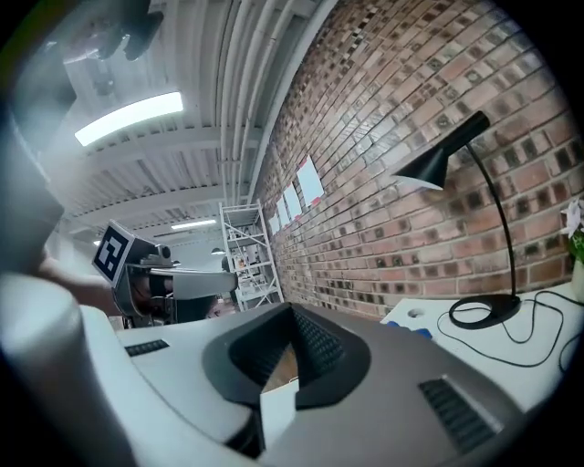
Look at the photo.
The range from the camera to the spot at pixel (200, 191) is 262 centimetres.
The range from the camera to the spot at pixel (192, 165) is 198 centimetres.
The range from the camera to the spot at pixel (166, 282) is 11 centimetres.
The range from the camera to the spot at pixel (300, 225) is 110 centimetres.
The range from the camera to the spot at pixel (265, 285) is 196 centimetres.
